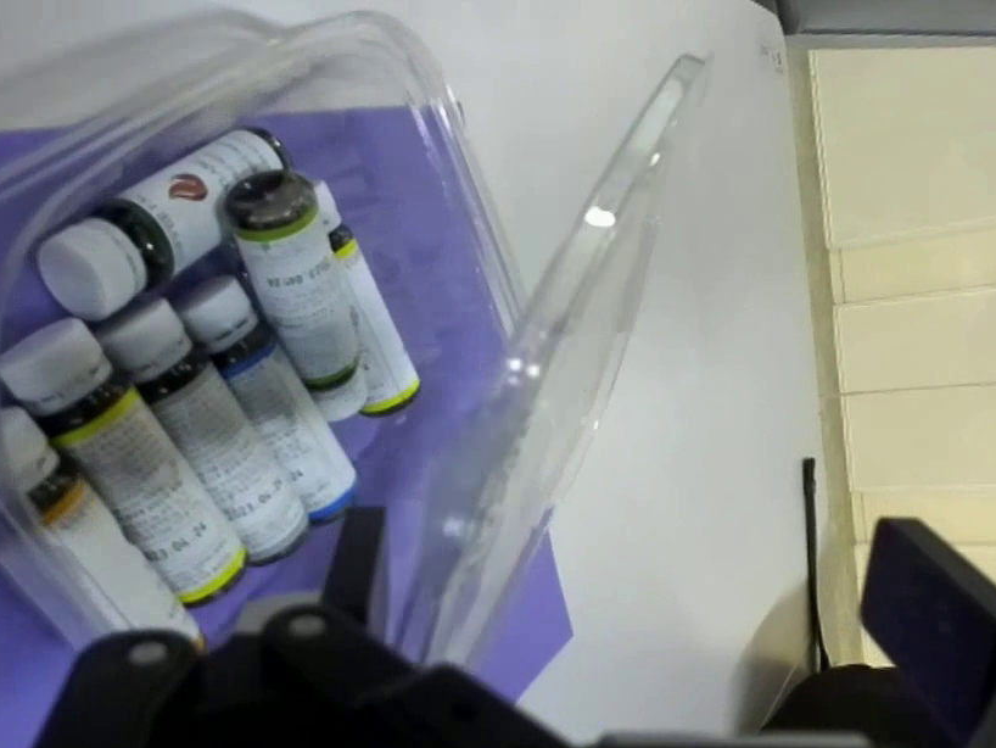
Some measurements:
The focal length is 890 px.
Question: Please report the distance between the lens and the lid at (90, 257). [centimetres] Round it.
Answer: Roughly 21 cm.

Question: Quick check: width of the lid at (90, 257) in centimetres? Round it.
Answer: Somewhere near 2 cm.

